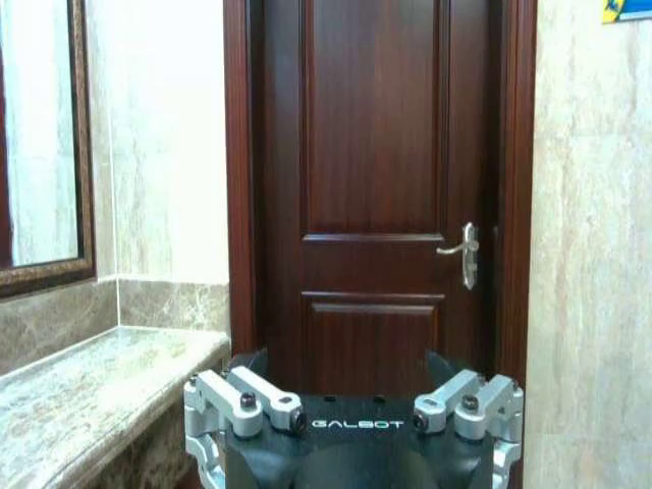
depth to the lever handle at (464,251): 97.4 cm.
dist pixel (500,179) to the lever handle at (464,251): 18.1 cm.
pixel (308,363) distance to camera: 105.5 cm.
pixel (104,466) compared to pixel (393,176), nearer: Pixel (104,466).
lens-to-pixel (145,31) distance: 99.9 cm.
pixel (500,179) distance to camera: 88.1 cm.
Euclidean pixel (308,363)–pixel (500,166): 70.6 cm.
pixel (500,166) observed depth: 88.1 cm.
